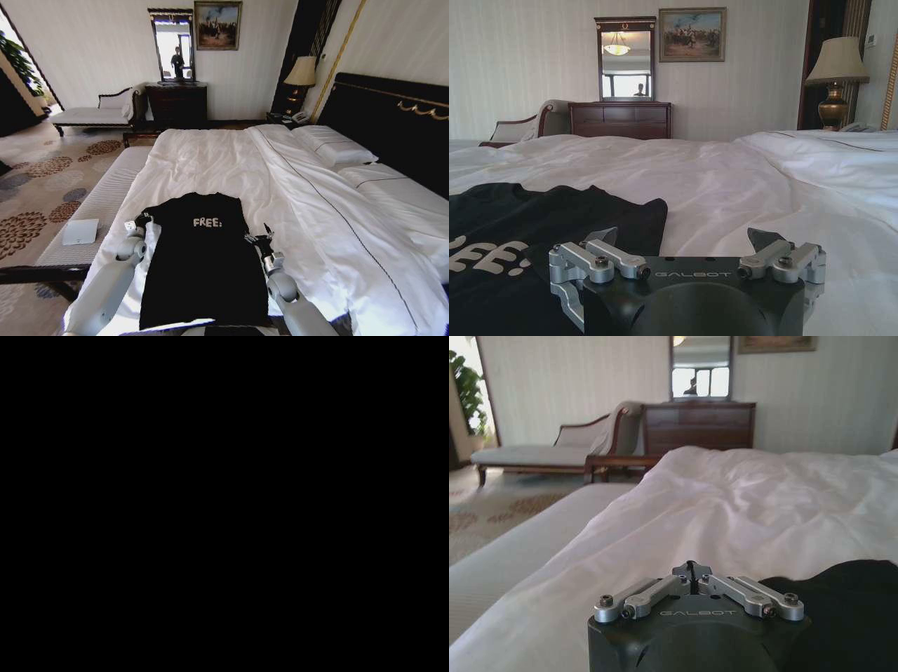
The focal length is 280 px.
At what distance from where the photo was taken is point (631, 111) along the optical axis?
302.2cm

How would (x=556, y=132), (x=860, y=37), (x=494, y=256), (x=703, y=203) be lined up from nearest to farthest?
1. (x=494, y=256)
2. (x=703, y=203)
3. (x=860, y=37)
4. (x=556, y=132)

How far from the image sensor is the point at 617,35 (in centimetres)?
327.5

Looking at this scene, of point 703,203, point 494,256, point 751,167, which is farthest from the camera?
point 751,167

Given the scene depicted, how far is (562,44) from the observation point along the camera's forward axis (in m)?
3.38

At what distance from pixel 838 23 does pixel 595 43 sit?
273.2 centimetres

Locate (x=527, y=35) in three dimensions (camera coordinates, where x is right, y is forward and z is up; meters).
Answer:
(-1.772, 3.380, 1.685)

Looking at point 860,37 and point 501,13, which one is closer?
point 860,37

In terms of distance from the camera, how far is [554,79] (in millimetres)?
3471

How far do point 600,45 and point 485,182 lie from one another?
3.14 meters

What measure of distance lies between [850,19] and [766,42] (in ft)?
3.47

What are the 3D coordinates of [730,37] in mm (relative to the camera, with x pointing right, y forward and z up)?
(707, 3239, 1590)

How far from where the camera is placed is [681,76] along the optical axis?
132.70 inches

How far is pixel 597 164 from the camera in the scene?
31.79 inches

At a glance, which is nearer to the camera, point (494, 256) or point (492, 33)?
point (494, 256)

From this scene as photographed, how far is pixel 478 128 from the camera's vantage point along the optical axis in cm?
366.3

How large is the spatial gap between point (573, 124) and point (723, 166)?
268.7 centimetres

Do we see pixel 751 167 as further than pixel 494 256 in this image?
Yes

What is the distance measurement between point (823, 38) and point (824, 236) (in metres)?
3.43

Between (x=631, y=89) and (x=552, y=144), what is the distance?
7.494ft

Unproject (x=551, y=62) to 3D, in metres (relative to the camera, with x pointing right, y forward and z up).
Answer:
(-1.491, 3.427, 1.376)

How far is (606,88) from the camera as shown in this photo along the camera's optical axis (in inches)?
134.68

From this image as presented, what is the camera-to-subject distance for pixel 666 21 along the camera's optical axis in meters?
3.24
